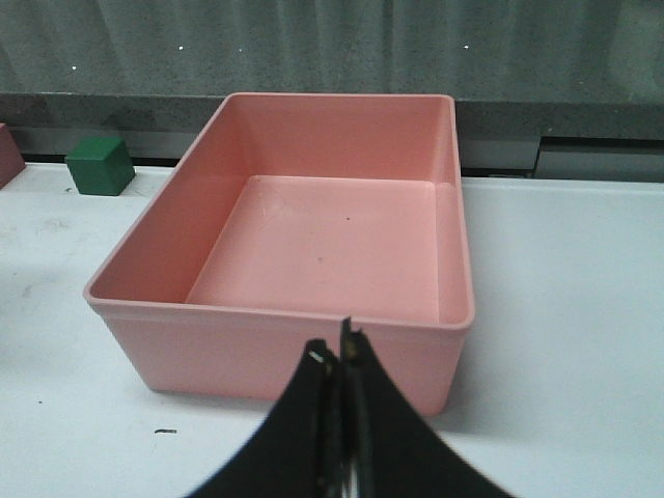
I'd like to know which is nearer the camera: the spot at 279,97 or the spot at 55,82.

The spot at 279,97

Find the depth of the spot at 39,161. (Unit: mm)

Around 677 mm

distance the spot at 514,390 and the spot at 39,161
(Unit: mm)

Around 634 mm

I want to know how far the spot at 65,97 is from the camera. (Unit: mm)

Around 597 mm

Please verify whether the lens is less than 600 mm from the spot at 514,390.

Yes

